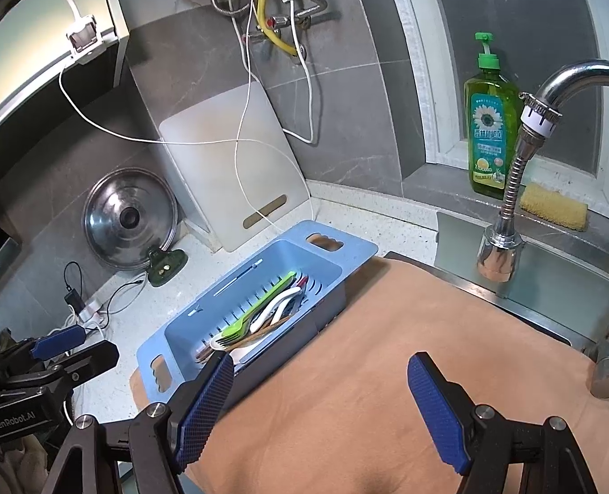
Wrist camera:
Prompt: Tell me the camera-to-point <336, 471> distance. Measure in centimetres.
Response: 20.2

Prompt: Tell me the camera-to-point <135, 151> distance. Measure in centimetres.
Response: 67.0

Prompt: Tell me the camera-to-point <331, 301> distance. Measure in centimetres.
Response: 35.9

